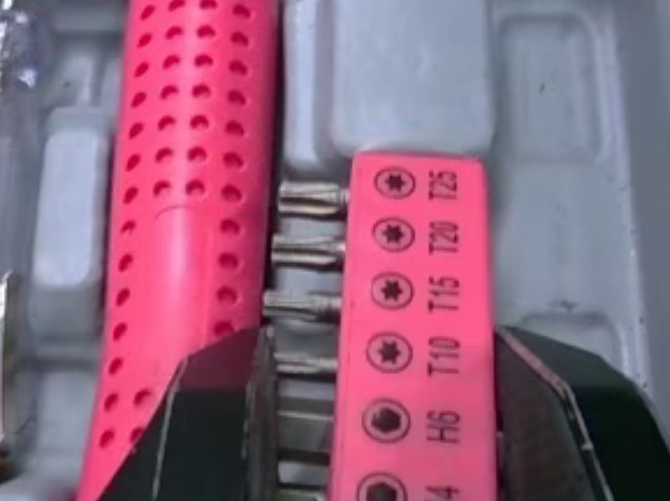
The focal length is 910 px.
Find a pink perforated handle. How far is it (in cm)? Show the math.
Location: (191, 151)
Opposite edges: (112, 196), (267, 213)
Size in the image = √((267 - 112)² + (213 - 196)²) = 156 px
Real size ≈ 2.1 cm
Distance = focal length · real size / size in the image = 910 · 2.1 / 156 = 12.2 cm
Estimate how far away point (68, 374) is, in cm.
12.9
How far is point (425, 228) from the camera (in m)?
0.11
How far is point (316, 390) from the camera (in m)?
0.11
